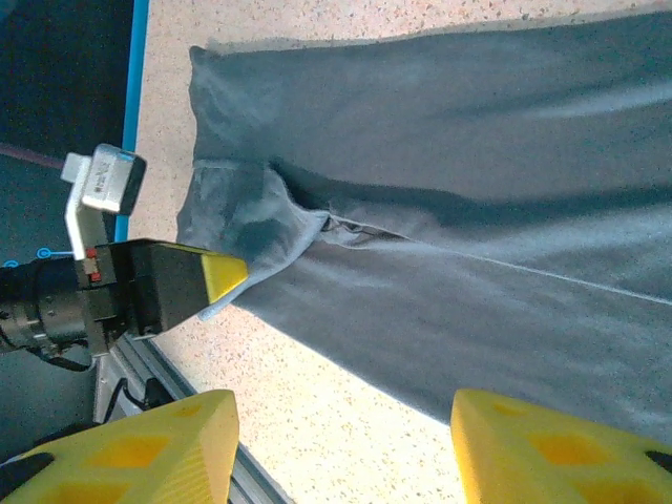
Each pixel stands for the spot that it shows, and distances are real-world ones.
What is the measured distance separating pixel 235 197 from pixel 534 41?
282 mm

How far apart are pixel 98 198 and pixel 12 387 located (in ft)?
1.912

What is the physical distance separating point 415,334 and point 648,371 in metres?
0.124

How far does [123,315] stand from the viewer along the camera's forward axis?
0.267 meters

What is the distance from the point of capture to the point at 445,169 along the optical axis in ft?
0.815

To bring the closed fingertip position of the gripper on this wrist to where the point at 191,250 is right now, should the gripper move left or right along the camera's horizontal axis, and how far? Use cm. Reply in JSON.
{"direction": "left", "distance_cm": 9.9}

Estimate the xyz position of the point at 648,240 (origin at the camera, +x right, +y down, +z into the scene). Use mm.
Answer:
(139, -7, 181)

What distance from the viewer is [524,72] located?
0.214 metres

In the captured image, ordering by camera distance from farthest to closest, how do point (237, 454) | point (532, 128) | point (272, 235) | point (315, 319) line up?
point (237, 454) > point (272, 235) > point (315, 319) > point (532, 128)

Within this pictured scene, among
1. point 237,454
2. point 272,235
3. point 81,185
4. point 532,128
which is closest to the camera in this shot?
point 532,128

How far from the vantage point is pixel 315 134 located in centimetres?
32.4

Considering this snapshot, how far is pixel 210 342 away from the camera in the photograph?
45.2 centimetres

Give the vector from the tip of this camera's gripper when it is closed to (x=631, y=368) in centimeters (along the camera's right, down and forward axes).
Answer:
(13.5, 1.7, 9.5)

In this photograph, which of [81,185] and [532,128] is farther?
[81,185]

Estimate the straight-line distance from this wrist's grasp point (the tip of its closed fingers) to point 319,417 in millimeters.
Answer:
262

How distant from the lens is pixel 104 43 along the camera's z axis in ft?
1.889

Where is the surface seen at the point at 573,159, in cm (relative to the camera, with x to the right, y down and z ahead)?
(11.6, -4.8, 20.1)

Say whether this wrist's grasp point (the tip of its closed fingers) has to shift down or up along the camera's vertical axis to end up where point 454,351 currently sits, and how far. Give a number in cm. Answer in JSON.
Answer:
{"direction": "down", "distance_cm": 2.3}

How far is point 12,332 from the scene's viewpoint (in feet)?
0.836

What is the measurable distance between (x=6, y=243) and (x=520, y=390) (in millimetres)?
678

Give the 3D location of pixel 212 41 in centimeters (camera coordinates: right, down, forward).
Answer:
(-12.9, -22.2, 42.2)

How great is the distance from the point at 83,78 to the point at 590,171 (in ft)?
2.116

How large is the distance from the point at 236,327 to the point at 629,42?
368 millimetres

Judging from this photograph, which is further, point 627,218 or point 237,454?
point 237,454

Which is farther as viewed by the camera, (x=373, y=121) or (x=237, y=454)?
(x=237, y=454)

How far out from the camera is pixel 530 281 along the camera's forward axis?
0.713 feet

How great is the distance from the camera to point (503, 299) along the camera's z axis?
22.8cm
